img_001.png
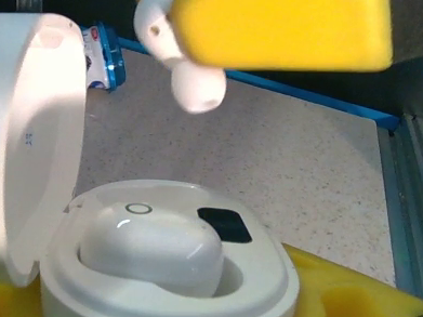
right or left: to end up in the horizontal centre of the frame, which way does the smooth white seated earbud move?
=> Right
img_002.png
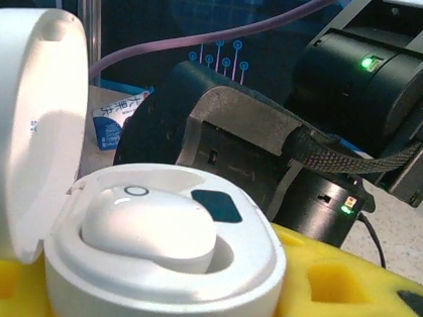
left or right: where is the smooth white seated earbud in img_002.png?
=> Left
